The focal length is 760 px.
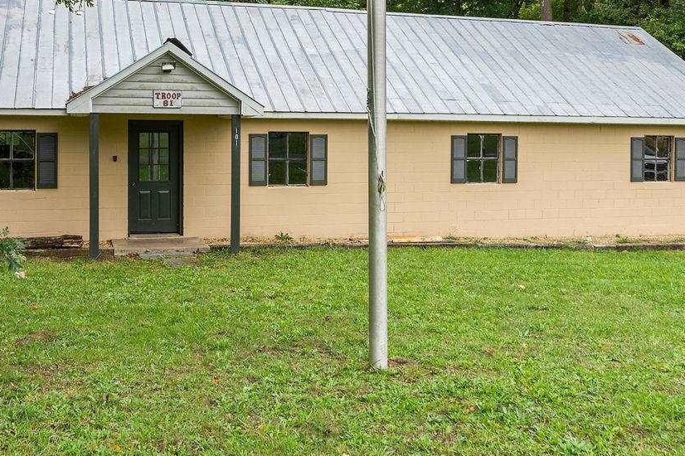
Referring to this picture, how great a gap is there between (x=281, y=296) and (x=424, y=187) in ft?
18.4

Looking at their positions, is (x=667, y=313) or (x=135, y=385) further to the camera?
(x=667, y=313)

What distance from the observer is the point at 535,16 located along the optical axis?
29.8 metres

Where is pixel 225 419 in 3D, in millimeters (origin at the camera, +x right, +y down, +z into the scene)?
(-799, 1252, 5272)

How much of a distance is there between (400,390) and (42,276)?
6047mm

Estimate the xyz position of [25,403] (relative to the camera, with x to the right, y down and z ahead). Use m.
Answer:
(-2.25, 1.21, 5.44)

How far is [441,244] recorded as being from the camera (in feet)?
46.0

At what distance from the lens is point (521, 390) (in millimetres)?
5972

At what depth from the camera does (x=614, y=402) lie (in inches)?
227

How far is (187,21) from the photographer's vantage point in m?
14.9

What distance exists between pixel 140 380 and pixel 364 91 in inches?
363

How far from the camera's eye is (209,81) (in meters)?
11.8

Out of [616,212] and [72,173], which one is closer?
[72,173]

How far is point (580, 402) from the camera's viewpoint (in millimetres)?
5737

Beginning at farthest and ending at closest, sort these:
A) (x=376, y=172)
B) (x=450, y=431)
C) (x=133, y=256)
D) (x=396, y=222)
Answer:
(x=396, y=222)
(x=133, y=256)
(x=376, y=172)
(x=450, y=431)

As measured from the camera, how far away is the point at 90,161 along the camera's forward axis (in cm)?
1169

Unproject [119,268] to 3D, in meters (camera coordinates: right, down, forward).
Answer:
(-3.21, 0.53, 10.84)

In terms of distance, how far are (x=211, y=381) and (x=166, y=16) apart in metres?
10.7

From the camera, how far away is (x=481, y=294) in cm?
963

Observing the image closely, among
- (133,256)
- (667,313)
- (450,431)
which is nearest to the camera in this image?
(450,431)

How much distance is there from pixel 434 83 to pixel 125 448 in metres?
11.3

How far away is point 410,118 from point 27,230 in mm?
6835

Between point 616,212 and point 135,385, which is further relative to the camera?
point 616,212
